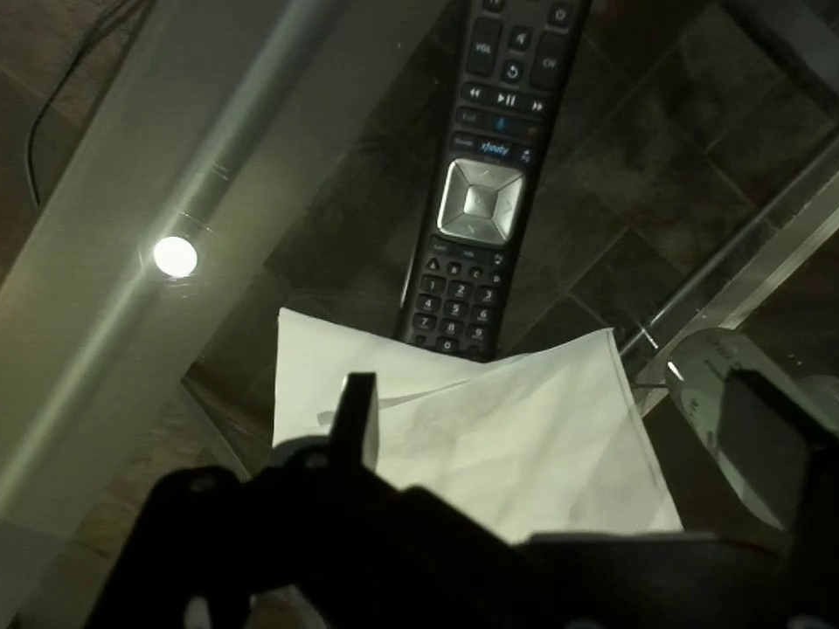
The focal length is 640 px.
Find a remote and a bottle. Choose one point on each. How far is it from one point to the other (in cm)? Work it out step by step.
Remote: at (492, 153), depth ≈ 26.9 cm
Bottle: at (699, 376), depth ≈ 31.3 cm
Gap in the image plane ≈ 14.3 cm
Depth gap = 31.3 - 26.9 = 4.4 cm
Straight-line distance = √(gap in the image plane² + depth gap²) = √(14.3² + 4.4²) = 15.0 cm
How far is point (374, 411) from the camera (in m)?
0.143
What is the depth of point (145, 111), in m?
0.289
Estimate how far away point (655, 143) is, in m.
0.958
